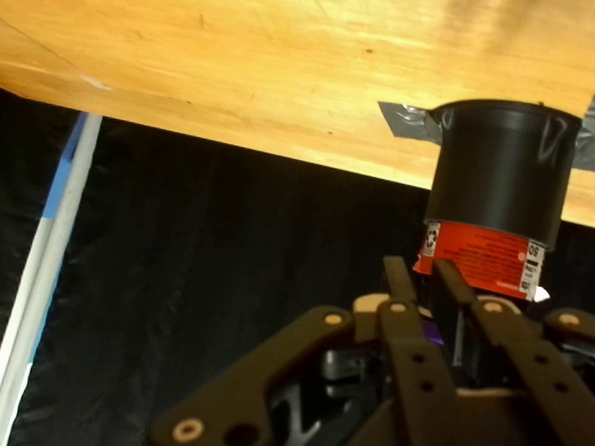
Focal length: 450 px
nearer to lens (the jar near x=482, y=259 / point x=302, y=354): Point x=302, y=354
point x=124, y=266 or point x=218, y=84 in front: Point x=218, y=84
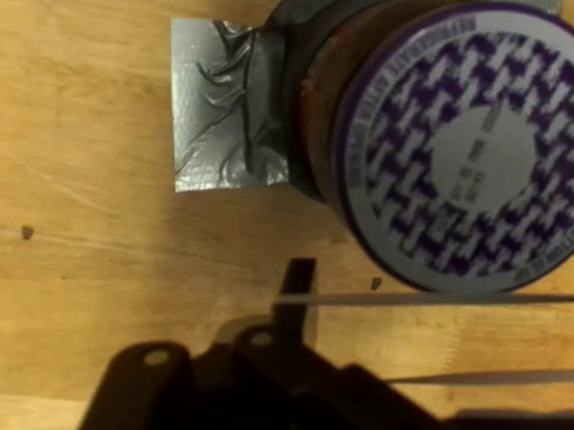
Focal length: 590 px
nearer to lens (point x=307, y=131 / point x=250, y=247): Point x=307, y=131
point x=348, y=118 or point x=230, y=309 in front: Point x=348, y=118
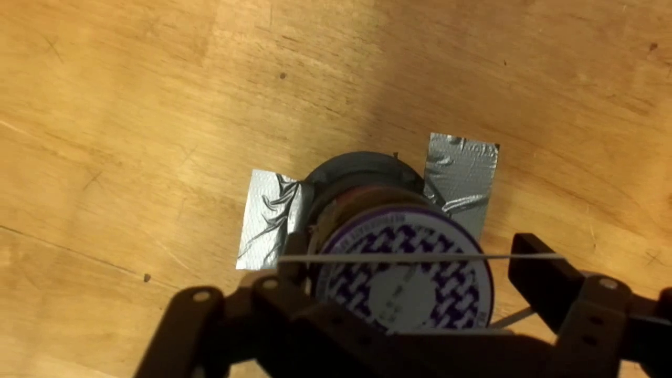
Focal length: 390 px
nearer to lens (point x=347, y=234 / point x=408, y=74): Point x=347, y=234
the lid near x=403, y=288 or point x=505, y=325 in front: The lid near x=403, y=288
